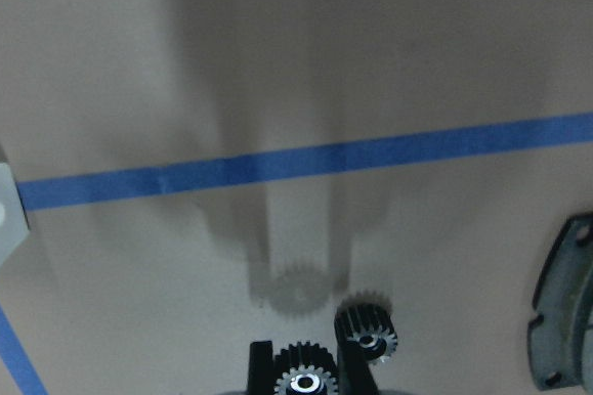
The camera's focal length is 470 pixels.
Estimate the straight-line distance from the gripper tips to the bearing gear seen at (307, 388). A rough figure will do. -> about 1 cm
